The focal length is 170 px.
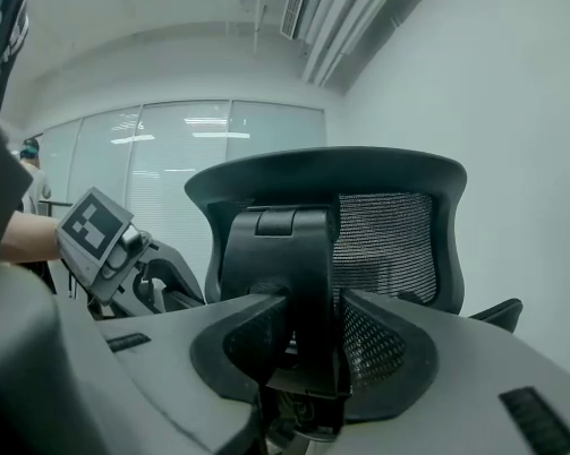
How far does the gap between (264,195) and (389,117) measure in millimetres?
1520

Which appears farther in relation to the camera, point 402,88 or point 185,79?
point 185,79

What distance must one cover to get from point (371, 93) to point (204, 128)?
174.5 cm

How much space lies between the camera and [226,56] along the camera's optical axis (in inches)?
58.14

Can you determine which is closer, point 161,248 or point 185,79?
point 161,248

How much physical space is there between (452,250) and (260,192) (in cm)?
19.7

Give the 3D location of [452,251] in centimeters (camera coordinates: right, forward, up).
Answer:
(17.1, 12.8, -3.3)

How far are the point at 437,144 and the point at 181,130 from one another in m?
2.26

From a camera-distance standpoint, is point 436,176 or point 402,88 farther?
point 402,88

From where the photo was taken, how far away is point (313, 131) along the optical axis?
67.42 inches

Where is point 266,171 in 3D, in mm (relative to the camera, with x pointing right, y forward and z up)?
(-12, 101, 34)

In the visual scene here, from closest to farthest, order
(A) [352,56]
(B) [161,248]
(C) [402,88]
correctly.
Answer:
(B) [161,248] → (C) [402,88] → (A) [352,56]

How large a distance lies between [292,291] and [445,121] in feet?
3.86

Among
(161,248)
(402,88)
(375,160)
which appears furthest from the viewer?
(402,88)

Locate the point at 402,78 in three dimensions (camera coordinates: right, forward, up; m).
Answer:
(0.848, 0.788, 1.106)

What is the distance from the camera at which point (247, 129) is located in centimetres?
163.1

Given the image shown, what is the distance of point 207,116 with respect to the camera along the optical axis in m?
1.57

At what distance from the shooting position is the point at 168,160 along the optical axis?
61.76 inches

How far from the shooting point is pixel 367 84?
1.21 m

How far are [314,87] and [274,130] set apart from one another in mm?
812

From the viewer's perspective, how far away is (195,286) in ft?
0.81

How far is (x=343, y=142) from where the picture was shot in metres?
1.76

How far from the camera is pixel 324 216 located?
0.336 ft
